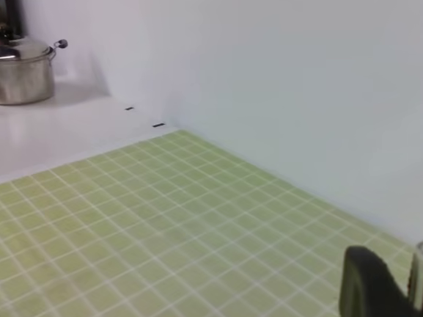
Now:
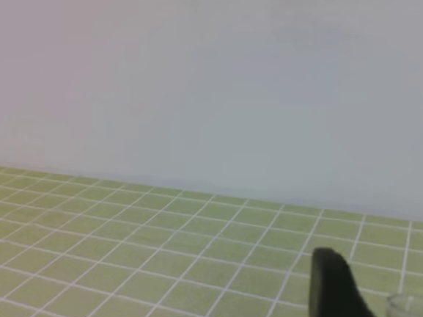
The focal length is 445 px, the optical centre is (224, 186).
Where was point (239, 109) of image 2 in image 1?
[394, 168]
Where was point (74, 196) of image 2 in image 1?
[258, 188]
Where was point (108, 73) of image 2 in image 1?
[305, 112]
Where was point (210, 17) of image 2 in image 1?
[392, 102]
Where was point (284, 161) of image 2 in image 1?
[417, 214]
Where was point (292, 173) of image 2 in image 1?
[420, 225]
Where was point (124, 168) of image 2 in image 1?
[296, 176]
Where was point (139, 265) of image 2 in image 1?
[294, 258]
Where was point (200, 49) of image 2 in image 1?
[378, 120]
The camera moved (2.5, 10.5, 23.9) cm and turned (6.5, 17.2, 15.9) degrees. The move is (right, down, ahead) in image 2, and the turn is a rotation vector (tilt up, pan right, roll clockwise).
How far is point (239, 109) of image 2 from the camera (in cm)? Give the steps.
Match in image 1: (394, 168)
Lens distortion: small
With the camera's turn undone = (394, 168) rotated by (-6.5, -17.2, -15.9) degrees = (250, 193)
Parallax in y = 193 - 109 = 84 px
Pixels from centre = 193 - 186 = 7 px
Depth = (focal length · move down - pixels from centre · move ahead) / parallax = (445 · 10.5 - 7 · 23.9) / 84 = (4672.5 - 167.3) / 84 = 4505.2 / 84 = 53.6 cm
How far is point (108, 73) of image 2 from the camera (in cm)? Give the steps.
Match in image 1: (305, 112)
Lens distortion: small
With the camera's turn undone = (305, 112) rotated by (-6.5, -17.2, -15.9) degrees = (156, 162)
Parallax in y = 162 - 73 = 89 px
Pixels from centre = 162 - 186 = -24 px
Depth = (focal length · move down - pixels from centre · move ahead) / parallax = (445 · 10.5 - (-24) · 23.9) / 89 = (4672.5 - (-573.6)) / 89 = 5246.1 / 89 = 58.9 cm
